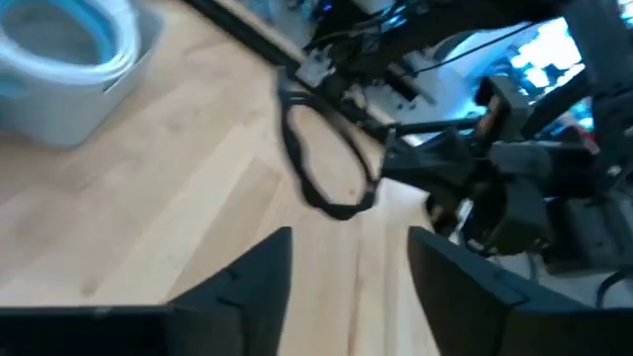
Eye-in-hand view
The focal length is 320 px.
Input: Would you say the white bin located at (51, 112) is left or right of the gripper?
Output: left
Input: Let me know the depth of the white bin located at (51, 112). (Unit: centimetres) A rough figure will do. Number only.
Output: 27
